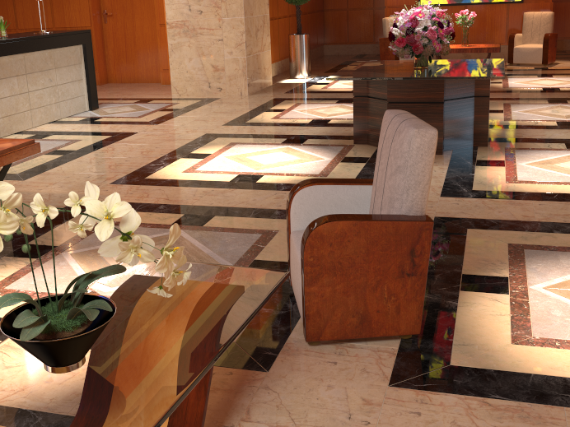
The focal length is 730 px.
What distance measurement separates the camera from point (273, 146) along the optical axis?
756cm

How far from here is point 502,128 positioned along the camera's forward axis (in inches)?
314

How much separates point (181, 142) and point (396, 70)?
2.43 m

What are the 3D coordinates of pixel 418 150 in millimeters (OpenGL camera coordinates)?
(573, 273, -3141)

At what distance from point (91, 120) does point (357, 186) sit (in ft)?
21.9

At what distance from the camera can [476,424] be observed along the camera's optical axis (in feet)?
8.84

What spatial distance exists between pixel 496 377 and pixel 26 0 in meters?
12.7

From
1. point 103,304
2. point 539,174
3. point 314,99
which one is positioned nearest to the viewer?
point 103,304

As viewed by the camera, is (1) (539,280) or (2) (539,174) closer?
(1) (539,280)

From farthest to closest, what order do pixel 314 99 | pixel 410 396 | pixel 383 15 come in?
pixel 383 15 → pixel 314 99 → pixel 410 396

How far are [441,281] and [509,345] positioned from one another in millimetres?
751

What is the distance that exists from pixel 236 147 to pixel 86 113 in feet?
11.7

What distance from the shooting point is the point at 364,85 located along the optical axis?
729 centimetres

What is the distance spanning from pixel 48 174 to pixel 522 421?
5188 mm

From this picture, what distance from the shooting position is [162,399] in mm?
1990

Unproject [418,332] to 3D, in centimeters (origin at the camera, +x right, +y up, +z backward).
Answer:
(59, -53, -330)

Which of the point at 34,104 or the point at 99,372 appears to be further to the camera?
the point at 34,104

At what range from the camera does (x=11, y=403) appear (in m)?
1.99

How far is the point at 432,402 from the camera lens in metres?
2.84

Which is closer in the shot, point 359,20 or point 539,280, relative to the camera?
point 539,280

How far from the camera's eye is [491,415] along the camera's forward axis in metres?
2.75

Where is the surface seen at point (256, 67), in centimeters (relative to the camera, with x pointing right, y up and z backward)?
(-46, 235, -1167)

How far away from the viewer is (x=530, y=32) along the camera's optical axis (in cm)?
1383
